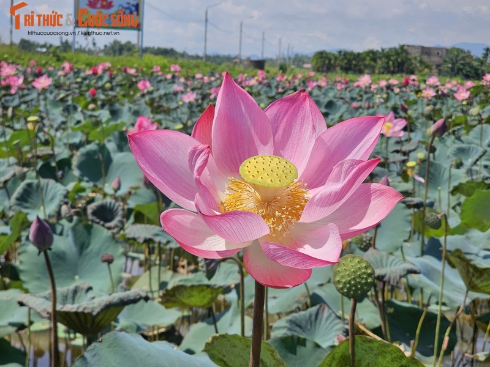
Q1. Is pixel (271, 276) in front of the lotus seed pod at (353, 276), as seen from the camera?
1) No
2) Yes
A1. 2

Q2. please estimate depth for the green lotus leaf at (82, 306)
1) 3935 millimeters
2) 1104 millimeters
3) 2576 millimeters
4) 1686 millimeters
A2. 4

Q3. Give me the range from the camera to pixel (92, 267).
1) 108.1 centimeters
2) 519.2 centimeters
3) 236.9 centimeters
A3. 3

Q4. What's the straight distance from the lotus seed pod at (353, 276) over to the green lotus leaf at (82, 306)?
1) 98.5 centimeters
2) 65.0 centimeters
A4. 2

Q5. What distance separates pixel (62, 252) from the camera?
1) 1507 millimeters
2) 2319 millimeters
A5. 2

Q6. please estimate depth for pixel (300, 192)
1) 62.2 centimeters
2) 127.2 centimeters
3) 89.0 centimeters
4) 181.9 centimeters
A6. 2

